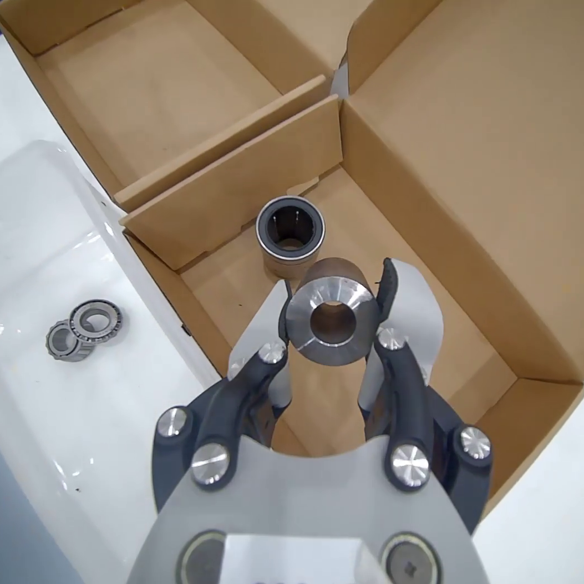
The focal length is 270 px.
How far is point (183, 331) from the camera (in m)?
0.155
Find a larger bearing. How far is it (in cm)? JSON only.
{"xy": [96, 321], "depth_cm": 22.9}
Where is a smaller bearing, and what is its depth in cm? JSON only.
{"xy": [62, 339], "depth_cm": 22.0}
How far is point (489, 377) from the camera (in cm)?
25.1
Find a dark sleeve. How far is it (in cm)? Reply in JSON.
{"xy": [289, 238], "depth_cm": 23.8}
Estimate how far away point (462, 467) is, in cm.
6.2
